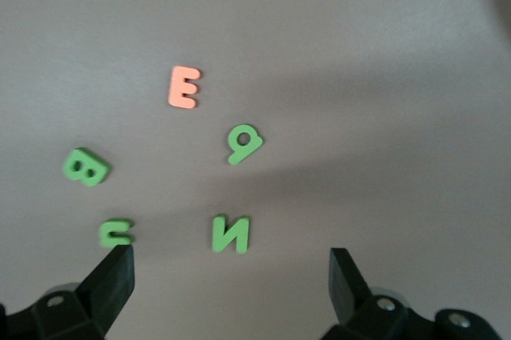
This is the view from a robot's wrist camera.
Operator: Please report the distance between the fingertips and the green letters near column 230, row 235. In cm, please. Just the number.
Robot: 12.1
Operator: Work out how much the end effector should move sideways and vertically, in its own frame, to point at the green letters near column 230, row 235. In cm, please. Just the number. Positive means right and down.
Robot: [-0.9, 3.1]
